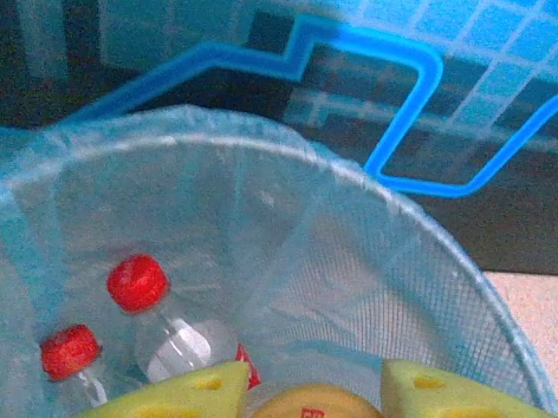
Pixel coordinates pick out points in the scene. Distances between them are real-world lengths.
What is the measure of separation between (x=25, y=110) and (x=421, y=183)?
1.096ft

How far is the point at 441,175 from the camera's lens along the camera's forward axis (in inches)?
16.83

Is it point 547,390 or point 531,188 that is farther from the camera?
point 531,188

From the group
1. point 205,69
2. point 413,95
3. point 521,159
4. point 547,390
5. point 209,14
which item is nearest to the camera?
point 547,390

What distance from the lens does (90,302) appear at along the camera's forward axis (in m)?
0.27

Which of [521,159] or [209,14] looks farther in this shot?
[521,159]

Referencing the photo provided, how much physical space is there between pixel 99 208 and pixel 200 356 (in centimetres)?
12.3

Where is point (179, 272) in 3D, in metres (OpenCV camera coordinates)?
(-0.063, 0.040, 0.296)

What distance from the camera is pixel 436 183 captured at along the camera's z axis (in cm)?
43.8

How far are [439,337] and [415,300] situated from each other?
23mm

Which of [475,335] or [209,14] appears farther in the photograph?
[209,14]

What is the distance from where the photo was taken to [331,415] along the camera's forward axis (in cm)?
7.4

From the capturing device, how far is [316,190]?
0.793ft

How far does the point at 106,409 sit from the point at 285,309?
0.25 m

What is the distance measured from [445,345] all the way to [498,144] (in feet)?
0.76

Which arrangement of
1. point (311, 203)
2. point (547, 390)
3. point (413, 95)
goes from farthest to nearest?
1. point (413, 95)
2. point (311, 203)
3. point (547, 390)

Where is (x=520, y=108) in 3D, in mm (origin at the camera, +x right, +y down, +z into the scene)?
(197, -82, 362)

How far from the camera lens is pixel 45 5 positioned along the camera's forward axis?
272 mm

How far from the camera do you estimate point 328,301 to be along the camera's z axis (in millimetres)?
289

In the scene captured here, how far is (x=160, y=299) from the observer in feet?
0.87

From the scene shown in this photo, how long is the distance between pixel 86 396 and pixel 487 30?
0.34 meters

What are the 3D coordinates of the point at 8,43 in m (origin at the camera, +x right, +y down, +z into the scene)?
(-0.164, -0.101, 0.290)

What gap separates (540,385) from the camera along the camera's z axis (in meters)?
0.19
